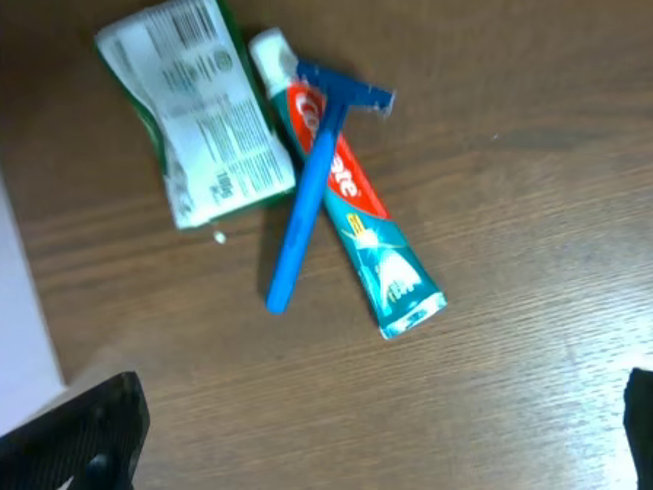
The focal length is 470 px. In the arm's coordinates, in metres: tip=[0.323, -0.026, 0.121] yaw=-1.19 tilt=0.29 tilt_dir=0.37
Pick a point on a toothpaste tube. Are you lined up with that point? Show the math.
Toothpaste tube: at (363, 220)
Spot straight below the gripper: (374, 267)
Offset right in the picture ≈ -0.004 m
Offset up in the picture ≈ 0.021 m
Picture right, in the arm's axes = (cos(yaw), sin(yaw)) = (cos(-1.19), sin(-1.19)) = (0.372, -0.928)
Picture up, in the arm's axes = (-sin(yaw), cos(yaw)) = (0.928, 0.372)
Move = offset right × picture right + offset up × picture up = -0.004 × (0.372, -0.928) + 0.021 × (0.928, 0.372) = (0.018, 0.012) m
Goal = tip + move = (0.323, -0.026) + (0.018, 0.012) = (0.341, -0.014) m
Length of the move = √(0.018² + 0.012²) = 0.022 m
Lined up (within 0.02 m)? 0.022 ≥ 0.02, so no
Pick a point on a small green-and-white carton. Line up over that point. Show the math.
Small green-and-white carton: at (194, 104)
Spot straight below the gripper: (374, 267)
Offset right in the picture ≈ -0.073 m
Offset up in the picture ≈ 0.070 m
Picture right, in the arm's axes = (cos(yaw), sin(yaw)) = (cos(-1.19), sin(-1.19)) = (0.372, -0.928)
Picture up, in the arm's axes = (-sin(yaw), cos(yaw)) = (0.928, 0.372)
Move = offset right × picture right + offset up × picture up = -0.073 × (0.372, -0.928) + 0.070 × (0.928, 0.372) = (0.038, 0.094) m
Goal = tip + move = (0.323, -0.026) + (0.038, 0.094) = (0.361, 0.068) m
Length of the move = √(0.038² + 0.094²) = 0.101 m
Lined up before moving (within 0.02 m)? 0.101 ≥ 0.02, so no
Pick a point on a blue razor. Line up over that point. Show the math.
Blue razor: at (305, 193)
Spot straight below the gripper: (374, 267)
Offset right in the picture ≈ -0.028 m
Offset up in the picture ≈ 0.034 m
Picture right, in the arm's axes = (cos(yaw), sin(yaw)) = (cos(-1.19), sin(-1.19)) = (0.372, -0.928)
Picture up, in the arm's axes = (-sin(yaw), cos(yaw)) = (0.928, 0.372)
Move = offset right × picture right + offset up × picture up = -0.028 × (0.372, -0.928) + 0.034 × (0.928, 0.372) = (0.021, 0.039) m
Goal = tip + move = (0.323, -0.026) + (0.021, 0.039) = (0.344, 0.013) m
Length of the move = √(0.021² + 0.039²) = 0.044 m
Lined up before moving (within 0.02 m)? 0.044 ≥ 0.02, so no
